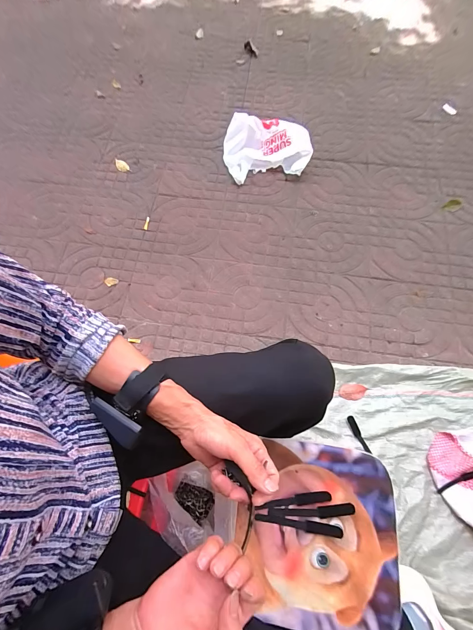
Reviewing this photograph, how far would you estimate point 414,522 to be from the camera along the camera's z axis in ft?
2.067

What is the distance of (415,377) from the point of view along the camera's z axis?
2.588 ft

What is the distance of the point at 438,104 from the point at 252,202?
94.8 cm

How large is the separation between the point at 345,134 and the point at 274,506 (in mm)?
1347

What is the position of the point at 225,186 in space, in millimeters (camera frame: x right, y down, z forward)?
(-47, -443, 1091)

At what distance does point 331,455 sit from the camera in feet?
1.512

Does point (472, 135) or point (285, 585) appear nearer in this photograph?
point (285, 585)

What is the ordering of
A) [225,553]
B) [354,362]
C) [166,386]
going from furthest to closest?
[354,362] → [166,386] → [225,553]

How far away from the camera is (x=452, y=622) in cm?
51.8

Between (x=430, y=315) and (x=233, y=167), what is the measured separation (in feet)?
2.729

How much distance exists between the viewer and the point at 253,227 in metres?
1.028

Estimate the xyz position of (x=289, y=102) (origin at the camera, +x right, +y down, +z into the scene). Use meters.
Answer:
(0.211, -0.849, 1.323)

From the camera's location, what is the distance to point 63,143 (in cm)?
120.2

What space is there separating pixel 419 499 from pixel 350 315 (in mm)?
507

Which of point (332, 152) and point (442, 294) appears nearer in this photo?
point (442, 294)

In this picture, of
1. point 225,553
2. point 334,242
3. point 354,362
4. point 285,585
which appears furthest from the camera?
point 334,242

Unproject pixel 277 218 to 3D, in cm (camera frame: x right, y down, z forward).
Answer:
(13.5, -31.7, 104.8)

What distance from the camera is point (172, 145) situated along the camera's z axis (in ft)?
3.866

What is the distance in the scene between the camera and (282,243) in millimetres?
999

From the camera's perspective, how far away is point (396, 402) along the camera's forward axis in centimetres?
76.2

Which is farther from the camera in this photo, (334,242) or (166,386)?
(334,242)

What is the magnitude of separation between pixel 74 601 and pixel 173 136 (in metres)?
1.356

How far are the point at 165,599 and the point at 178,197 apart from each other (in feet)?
3.579
